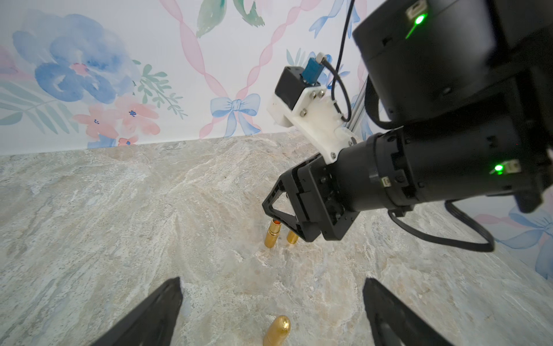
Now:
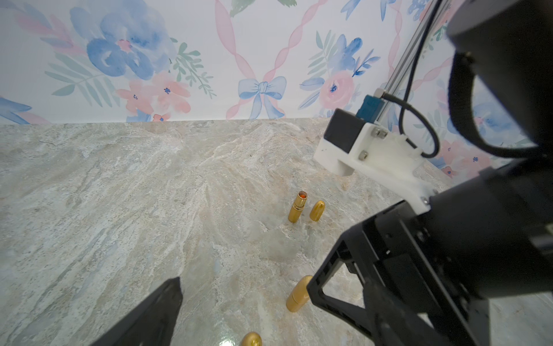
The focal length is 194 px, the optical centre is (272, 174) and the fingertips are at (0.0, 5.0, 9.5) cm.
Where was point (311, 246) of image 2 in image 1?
[288, 272]
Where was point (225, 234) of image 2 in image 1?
[196, 270]
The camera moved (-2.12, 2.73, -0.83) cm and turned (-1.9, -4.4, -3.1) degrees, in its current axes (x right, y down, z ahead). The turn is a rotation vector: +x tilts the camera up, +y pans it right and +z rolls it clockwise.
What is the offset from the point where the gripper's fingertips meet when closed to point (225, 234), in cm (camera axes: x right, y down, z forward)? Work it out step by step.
In image 1: (196, 270)
Lens distortion: small, but non-square pixels can throw off triangulation
Depth ≈ 30.1 cm
Right of the camera ≈ -7.4 cm
Down from the camera ≈ 8.7 cm
From the fingertips = (right, down, depth) − fingertips = (-7.4, 8.7, 30.1) − (0.0, 5.0, 9.5) = (-7.4, 3.7, 20.6) cm
Between the fingers? no
